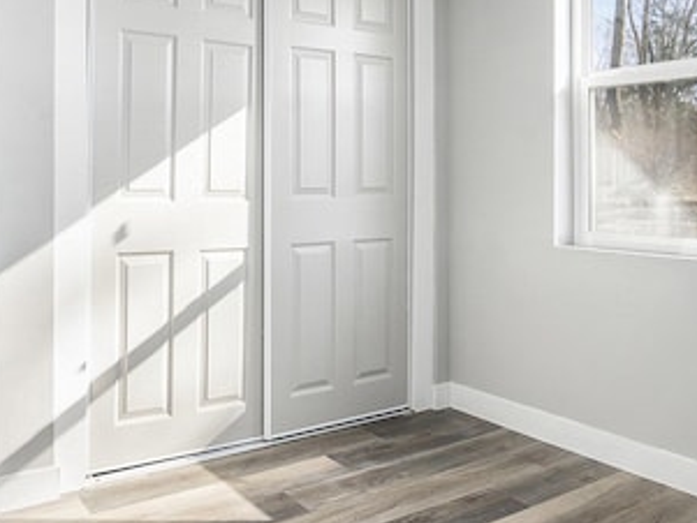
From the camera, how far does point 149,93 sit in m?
2.75

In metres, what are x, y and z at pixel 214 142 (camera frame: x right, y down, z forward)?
(-0.54, -0.48, 2.94)

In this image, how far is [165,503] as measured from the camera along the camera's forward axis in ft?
8.63

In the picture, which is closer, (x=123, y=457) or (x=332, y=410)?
(x=123, y=457)

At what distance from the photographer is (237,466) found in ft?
9.77

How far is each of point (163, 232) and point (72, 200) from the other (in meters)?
0.40

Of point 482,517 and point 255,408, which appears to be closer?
point 482,517

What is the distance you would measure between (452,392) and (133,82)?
6.87ft

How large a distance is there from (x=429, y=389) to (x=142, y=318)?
4.87 feet

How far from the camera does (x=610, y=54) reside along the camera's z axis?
306 cm

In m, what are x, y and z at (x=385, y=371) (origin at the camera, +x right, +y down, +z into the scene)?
(0.16, 0.49, 3.59)

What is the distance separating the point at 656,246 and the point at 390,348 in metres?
1.23

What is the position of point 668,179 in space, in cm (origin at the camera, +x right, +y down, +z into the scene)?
(118, -32, 291)

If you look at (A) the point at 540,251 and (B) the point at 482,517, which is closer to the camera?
(B) the point at 482,517

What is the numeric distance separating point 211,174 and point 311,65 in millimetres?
662

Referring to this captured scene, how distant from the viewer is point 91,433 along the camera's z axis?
9.08 ft

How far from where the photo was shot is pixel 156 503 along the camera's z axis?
263cm

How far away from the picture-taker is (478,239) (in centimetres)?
356

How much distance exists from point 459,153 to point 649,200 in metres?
0.92

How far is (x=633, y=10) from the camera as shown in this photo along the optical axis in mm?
2969

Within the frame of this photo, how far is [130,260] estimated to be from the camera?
9.15 ft
